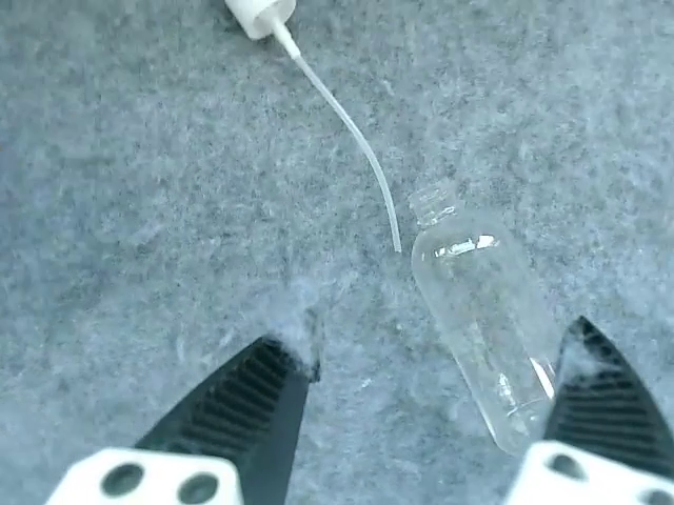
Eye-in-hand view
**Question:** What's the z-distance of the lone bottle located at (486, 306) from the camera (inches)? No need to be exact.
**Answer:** Depth: 8 inches.

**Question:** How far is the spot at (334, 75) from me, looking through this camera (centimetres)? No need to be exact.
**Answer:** I'd say 20 centimetres.

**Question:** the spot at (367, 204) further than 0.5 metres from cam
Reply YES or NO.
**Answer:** NO.

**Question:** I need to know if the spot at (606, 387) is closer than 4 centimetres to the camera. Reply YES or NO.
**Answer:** NO.

